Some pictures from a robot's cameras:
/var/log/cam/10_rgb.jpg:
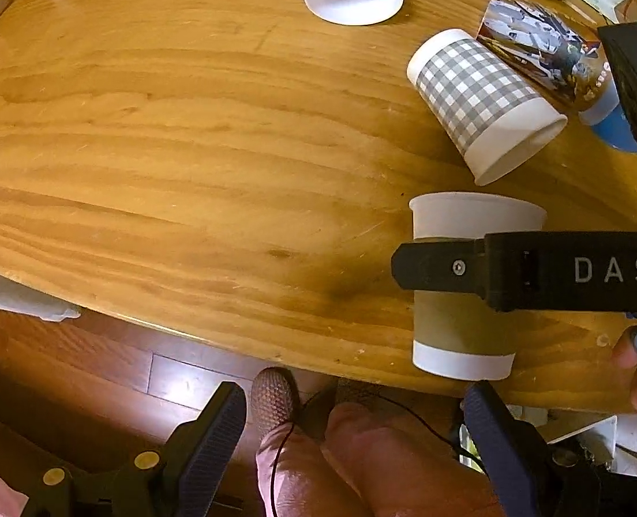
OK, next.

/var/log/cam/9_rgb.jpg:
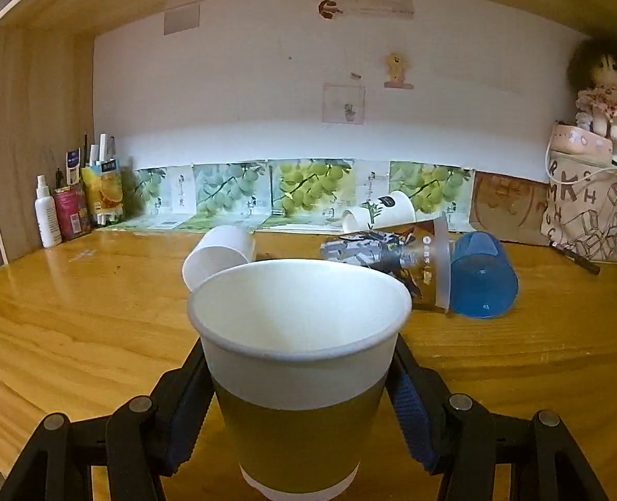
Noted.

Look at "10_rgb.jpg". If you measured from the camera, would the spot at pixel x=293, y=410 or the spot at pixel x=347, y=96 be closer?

spot at pixel x=347, y=96

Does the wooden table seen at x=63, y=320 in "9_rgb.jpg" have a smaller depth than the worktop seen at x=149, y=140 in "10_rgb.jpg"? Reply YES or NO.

NO.

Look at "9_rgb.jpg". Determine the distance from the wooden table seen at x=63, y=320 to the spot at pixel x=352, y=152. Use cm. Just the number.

48.2

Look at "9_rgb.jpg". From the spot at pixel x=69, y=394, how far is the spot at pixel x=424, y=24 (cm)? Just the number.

66.1

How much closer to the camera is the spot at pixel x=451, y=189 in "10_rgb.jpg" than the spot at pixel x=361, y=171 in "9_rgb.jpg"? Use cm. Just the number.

32.4

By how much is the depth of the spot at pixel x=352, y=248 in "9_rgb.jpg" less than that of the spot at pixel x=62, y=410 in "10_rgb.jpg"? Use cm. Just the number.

54.1

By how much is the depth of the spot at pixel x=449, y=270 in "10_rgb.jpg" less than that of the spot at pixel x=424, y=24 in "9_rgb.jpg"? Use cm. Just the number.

30.0

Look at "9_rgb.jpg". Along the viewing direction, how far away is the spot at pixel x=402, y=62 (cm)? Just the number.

45.3

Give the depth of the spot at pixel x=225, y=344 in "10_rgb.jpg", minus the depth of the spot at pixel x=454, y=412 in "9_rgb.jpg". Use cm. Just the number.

11.5

